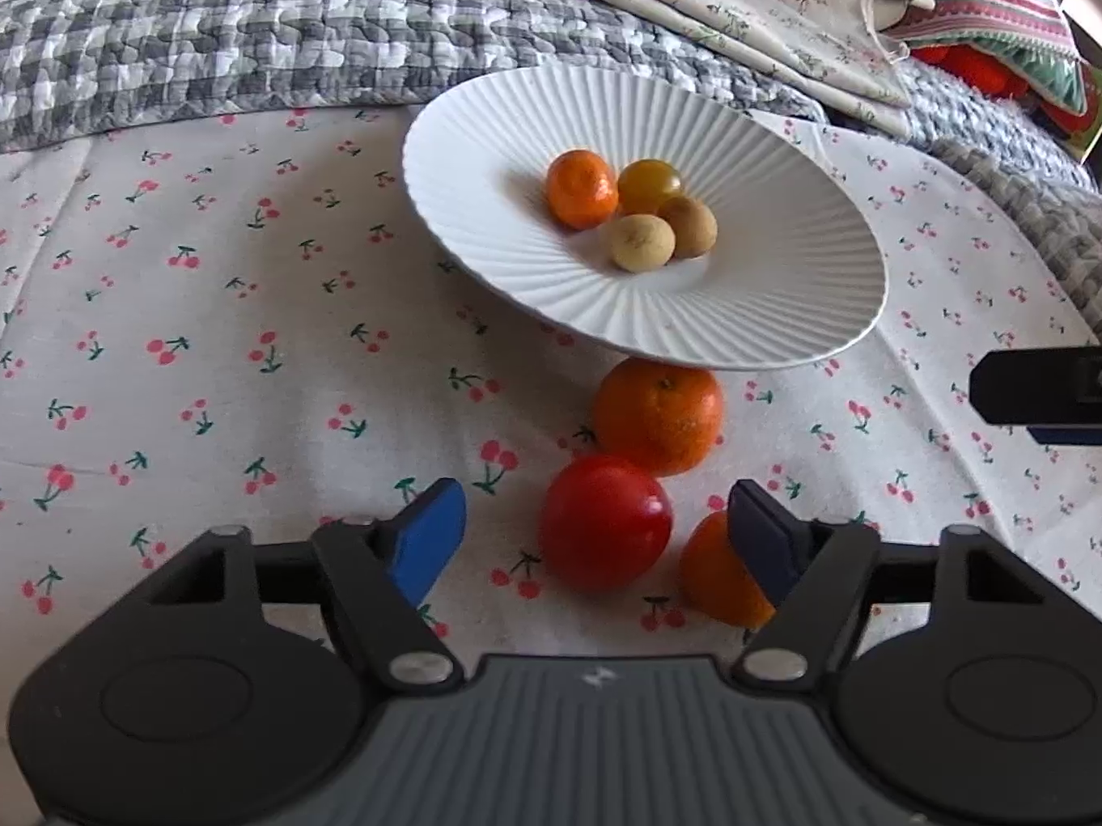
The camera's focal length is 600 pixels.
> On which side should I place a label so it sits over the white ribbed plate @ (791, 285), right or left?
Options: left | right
right
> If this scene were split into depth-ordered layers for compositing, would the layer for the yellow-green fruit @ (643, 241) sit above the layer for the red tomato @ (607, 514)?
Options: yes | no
no
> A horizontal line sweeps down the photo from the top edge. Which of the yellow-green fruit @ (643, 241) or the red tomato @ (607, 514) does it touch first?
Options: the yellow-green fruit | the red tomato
the yellow-green fruit
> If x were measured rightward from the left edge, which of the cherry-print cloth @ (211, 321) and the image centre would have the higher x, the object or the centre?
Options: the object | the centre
the centre
